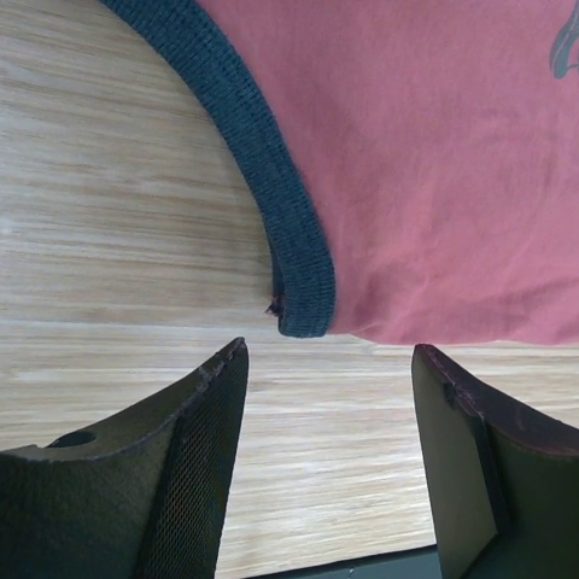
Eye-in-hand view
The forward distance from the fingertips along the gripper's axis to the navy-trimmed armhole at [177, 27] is 0.054 m.
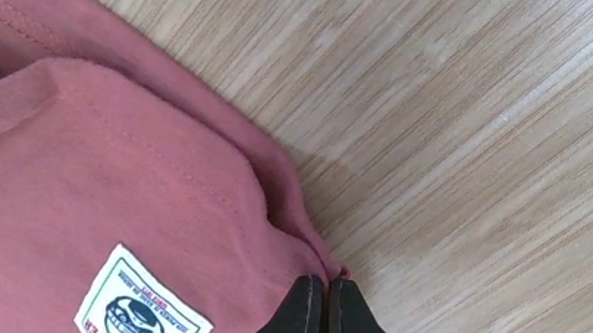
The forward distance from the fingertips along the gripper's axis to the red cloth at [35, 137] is 0.041 m.
